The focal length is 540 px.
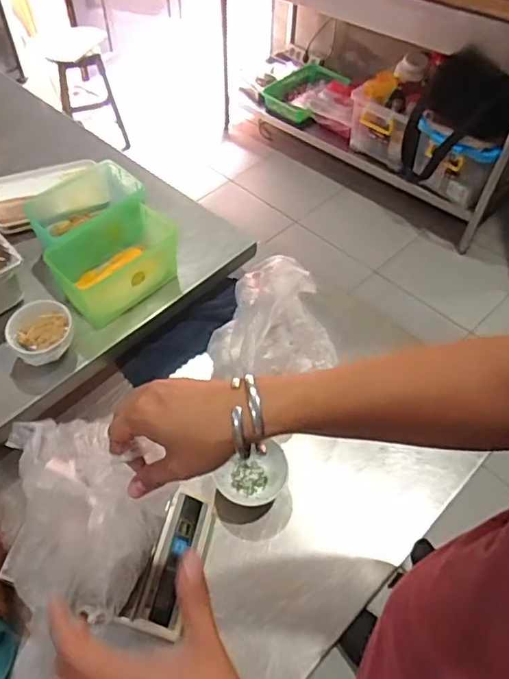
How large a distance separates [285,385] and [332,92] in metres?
1.931

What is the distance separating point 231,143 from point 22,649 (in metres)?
2.171

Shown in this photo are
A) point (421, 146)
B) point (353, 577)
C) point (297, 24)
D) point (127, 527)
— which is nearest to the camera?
point (127, 527)

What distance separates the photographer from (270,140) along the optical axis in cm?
235.0

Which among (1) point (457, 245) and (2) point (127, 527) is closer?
(2) point (127, 527)

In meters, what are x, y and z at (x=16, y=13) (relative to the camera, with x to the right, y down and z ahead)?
(-1.047, -1.429, 2.188)

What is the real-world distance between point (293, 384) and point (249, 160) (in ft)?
7.022

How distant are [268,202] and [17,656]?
1.810 meters

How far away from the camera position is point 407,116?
180.6 cm

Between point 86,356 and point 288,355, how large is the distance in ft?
1.020

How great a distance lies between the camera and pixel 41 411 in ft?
2.641

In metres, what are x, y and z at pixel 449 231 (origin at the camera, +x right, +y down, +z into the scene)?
(0.678, -0.389, 2.027)

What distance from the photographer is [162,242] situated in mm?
840

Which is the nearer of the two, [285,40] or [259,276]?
[259,276]

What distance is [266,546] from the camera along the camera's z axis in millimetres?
752

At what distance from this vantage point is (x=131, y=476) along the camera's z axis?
19.16 inches

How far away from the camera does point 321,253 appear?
204.8cm

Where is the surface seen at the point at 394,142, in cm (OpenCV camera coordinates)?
(45.4, -66.3, 186.5)

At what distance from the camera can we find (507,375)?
1.473 feet

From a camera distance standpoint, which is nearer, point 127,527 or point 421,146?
point 127,527

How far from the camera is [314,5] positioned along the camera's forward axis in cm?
189.9

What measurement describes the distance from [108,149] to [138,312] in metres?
0.467

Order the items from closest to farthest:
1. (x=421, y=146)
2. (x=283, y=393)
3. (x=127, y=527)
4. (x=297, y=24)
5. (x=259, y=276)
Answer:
1. (x=283, y=393)
2. (x=127, y=527)
3. (x=259, y=276)
4. (x=421, y=146)
5. (x=297, y=24)
